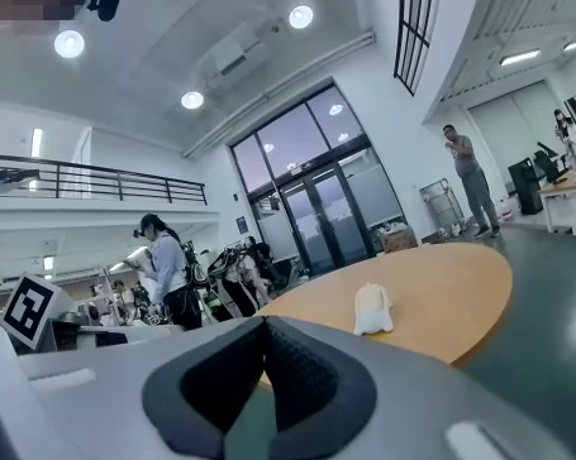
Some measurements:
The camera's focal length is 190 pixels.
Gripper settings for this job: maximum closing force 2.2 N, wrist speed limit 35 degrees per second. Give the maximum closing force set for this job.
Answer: The maximum closing force is 2.2 N.
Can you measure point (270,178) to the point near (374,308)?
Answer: Approximately 14 ft.
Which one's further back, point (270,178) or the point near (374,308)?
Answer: Point (270,178).
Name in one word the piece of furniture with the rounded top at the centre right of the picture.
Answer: Table
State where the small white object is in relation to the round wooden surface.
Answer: On top of it
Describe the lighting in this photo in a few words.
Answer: Bright, cool indoor lighting
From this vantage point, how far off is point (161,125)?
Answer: Approximately 12 ft.
